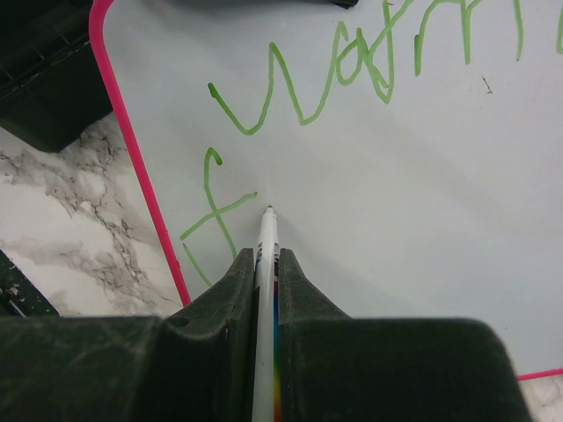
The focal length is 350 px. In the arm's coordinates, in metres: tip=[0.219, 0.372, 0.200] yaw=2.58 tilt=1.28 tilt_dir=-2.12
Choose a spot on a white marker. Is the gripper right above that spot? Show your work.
White marker: at (268, 250)
Spot straight below the gripper: (269, 258)
Error right in the picture ≈ 0.000 m
Error up in the picture ≈ 0.001 m
Picture right, in the arm's axes = (cos(yaw), sin(yaw)) = (cos(2.58), sin(2.58)) = (-0.846, 0.533)
Picture up, in the arm's axes = (-sin(yaw), cos(yaw)) = (-0.533, -0.846)
Move = error right × picture right + error up × picture up = 0.000 × (-0.846, 0.533) + 0.001 × (-0.533, -0.846) = (-0.001, -0.001) m
Target = tip + move = (0.219, 0.372) + (-0.001, -0.001) = (0.218, 0.371) m
Distance to move = √((-0.001)² + (-0.001)²) = 0.001 m
Lined up (within 0.02 m)? 0.001 < 0.02, so yes
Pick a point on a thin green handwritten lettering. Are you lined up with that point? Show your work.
Thin green handwritten lettering: at (215, 213)
Spot straight below the gripper: (269, 258)
Error right in the picture ≈ -0.033 m
Error up in the picture ≈ 0.034 m
Picture right, in the arm's axes = (cos(yaw), sin(yaw)) = (cos(2.58), sin(2.58)) = (-0.846, 0.533)
Picture up, in the arm's axes = (-sin(yaw), cos(yaw)) = (-0.533, -0.846)
Move = error right × picture right + error up × picture up = -0.033 × (-0.846, 0.533) + 0.034 × (-0.533, -0.846) = (0.010, -0.046) m
Target = tip + move = (0.219, 0.372) + (0.010, -0.046) = (0.229, 0.326) m
Distance to move = √(0.010² + (-0.046)²) = 0.047 m
Lined up (within 0.02 m)? 0.047 ≥ 0.02, so no
